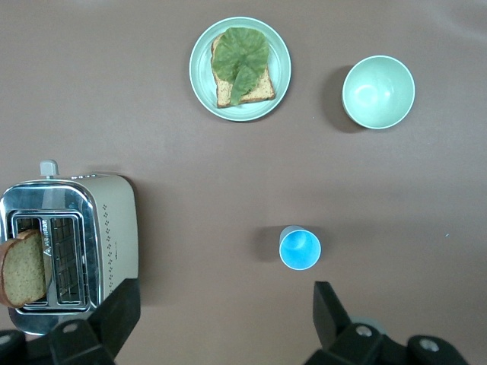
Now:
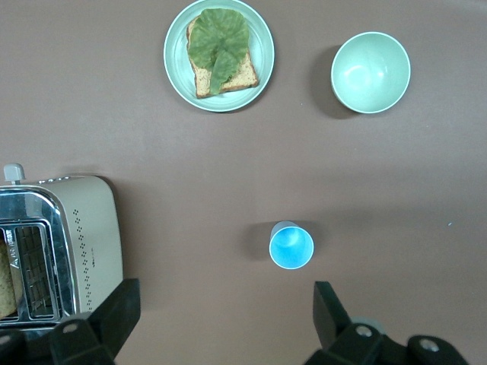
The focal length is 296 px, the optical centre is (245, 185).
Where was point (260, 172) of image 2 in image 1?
[272, 179]
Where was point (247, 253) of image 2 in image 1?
[257, 254]
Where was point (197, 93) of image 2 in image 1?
[218, 103]
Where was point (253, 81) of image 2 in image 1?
[270, 95]
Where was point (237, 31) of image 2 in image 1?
[258, 49]
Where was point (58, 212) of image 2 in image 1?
[90, 206]
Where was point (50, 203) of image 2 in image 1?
[84, 197]
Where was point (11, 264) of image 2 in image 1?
[44, 252]
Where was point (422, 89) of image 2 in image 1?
[425, 109]
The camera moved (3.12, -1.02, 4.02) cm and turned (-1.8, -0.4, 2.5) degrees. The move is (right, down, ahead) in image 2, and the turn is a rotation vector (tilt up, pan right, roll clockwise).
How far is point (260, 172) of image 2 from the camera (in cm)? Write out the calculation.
Same point in image 1: (272, 179)
Lens distortion: small
Without the rotation = (272, 179) rotated by (1.8, 0.4, -2.5) degrees = (274, 168)
Shift in x = 274 − 260 = 14 px
Pixels from centre = 274 − 245 = 29 px
Depth = (focal length × move right − pixels from centre × move ahead) / shift = (296 × 3.12 − 29 × 4.02) / 14 = (923.52 − 116.58) / 14 = 806.94 / 14 = 57.6 cm
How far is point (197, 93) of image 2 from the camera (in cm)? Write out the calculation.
Same point in image 1: (218, 103)
Lens distortion: small
Without the rotation = (218, 103) rotated by (1.8, 0.4, -2.5) degrees = (216, 94)
Shift in x = 216 − 197 = 19 px
Pixels from centre = 216 − 245 = -29 px
Depth = (focal length × move right − pixels from centre × move ahead) / shift = (296 × 3.12 − (-29) × 4.02) / 19 = (923.52 − (-116.58)) / 19 = 1040.1 / 19 = 54.7 cm
